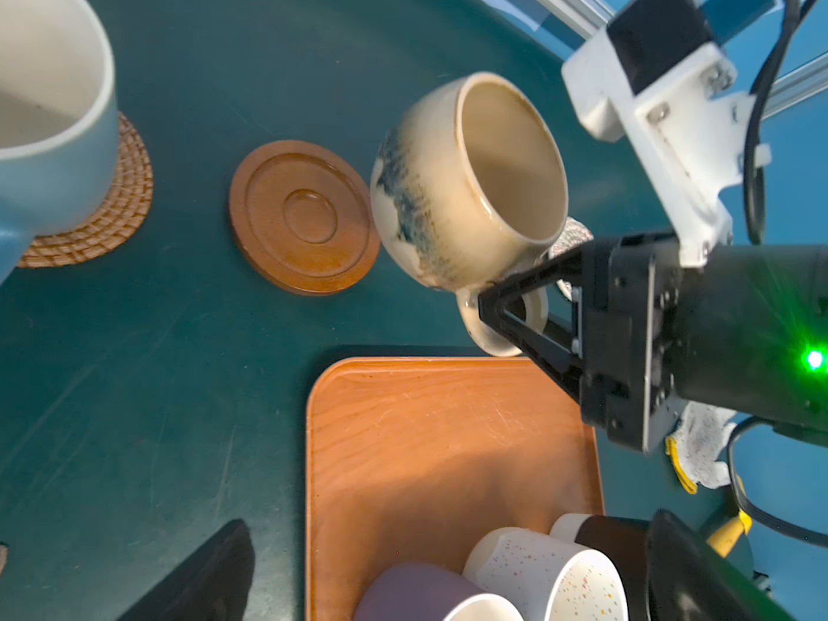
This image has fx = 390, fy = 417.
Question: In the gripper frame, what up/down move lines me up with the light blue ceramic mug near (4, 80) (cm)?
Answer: 9.2cm up.

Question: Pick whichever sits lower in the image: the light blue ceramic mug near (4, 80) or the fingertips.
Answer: The fingertips.

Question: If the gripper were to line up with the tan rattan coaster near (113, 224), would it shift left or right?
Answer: Left.

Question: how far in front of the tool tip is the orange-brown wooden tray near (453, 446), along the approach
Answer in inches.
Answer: 7.1in.

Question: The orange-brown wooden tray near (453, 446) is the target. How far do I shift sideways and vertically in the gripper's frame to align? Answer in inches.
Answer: 0.3in to the right, 6.3in down.

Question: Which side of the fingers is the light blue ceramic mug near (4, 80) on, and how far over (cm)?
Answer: 20.5cm to the left.

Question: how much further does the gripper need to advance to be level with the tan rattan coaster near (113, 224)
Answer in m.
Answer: 0.157m.

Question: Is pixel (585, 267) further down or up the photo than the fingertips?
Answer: Up.

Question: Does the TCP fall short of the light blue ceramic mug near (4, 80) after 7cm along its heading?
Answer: Yes.

